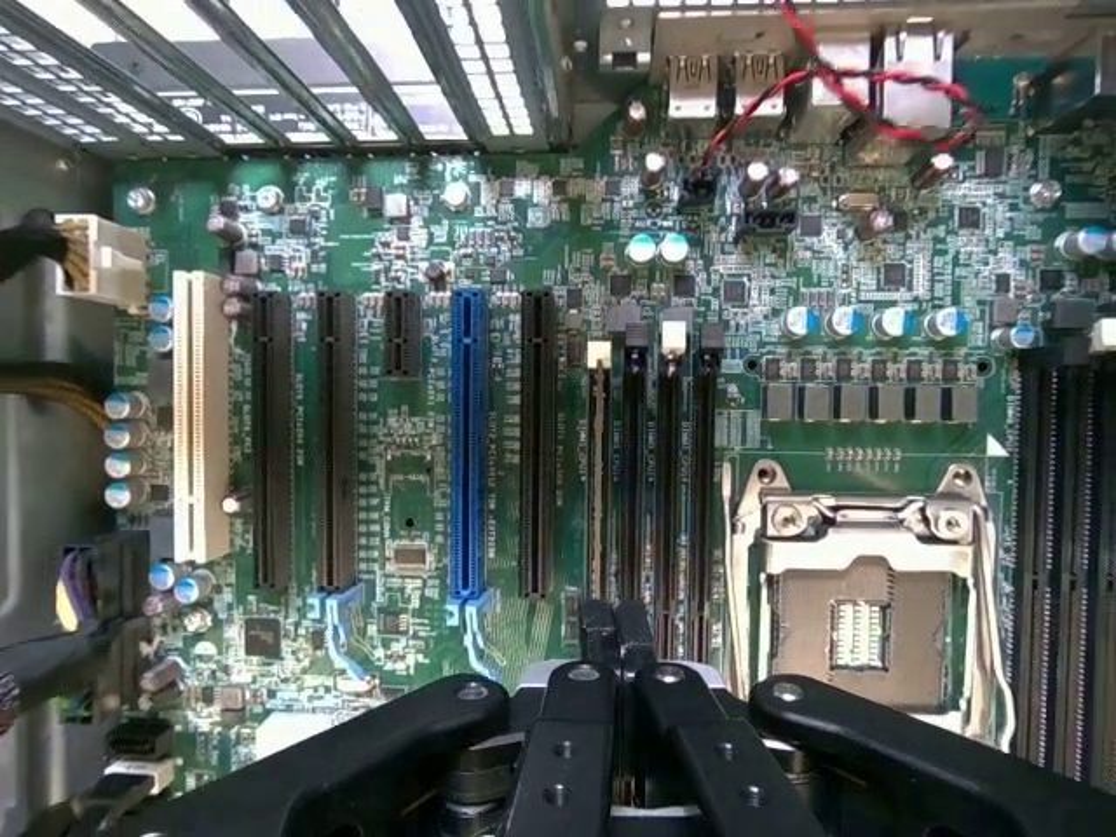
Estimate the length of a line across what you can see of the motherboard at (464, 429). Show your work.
Physical size ≈ 27.0 cm
Edge pixels: (115, 448), (1020, 401)
Apparent size = sqrt((1020 - 115)^2 + (448 - 401)^2) = 906 px
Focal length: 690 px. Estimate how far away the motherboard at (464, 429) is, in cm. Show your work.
Distance = focal length * physical size / apparent size = 690 * 27.0 / 906 = 20.6 cm
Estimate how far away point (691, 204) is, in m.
0.200
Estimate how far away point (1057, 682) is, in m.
0.195
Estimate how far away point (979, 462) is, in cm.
19.8
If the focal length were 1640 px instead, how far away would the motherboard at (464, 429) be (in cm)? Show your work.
Distance = focal length * physical size / apparent size = 1640 * 27.0 / 906 = 48.9 cm
